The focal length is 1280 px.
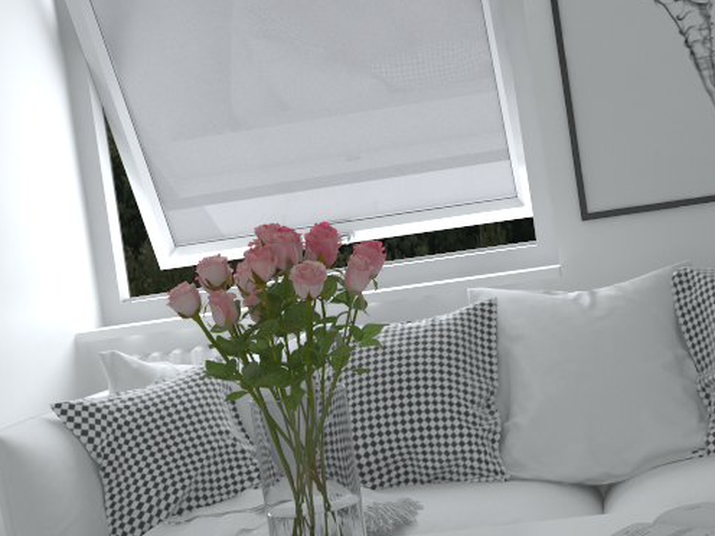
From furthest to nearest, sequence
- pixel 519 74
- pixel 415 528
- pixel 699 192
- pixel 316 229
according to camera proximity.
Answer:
pixel 519 74, pixel 699 192, pixel 415 528, pixel 316 229

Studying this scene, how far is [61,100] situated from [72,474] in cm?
141

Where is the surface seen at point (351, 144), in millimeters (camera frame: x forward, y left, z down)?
(4083, 20, -394)

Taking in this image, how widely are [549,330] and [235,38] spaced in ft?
4.72

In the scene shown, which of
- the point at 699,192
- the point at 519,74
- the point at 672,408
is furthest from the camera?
the point at 519,74

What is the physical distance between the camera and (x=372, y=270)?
217 centimetres

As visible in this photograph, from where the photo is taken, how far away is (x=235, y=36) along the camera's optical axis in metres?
3.92

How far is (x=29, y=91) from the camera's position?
3.72 m

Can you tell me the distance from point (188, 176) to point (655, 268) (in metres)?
1.57

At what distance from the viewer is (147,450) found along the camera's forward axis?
3024 mm

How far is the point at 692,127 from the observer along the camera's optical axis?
3.49m

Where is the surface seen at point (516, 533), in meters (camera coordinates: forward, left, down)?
(2.24, -0.28, 0.47)

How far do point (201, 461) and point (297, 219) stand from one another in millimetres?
1350

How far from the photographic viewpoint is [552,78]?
11.7 feet

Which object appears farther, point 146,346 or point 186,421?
point 146,346

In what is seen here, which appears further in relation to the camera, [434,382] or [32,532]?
[434,382]

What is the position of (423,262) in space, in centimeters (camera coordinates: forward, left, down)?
(380, -20, -2)

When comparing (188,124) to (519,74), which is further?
(188,124)

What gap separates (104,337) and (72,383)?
0.16 m

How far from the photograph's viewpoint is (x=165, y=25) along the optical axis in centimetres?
393

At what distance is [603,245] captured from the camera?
3.56 m

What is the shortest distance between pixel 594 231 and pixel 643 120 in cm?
34

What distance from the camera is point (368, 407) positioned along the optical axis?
3.17 meters
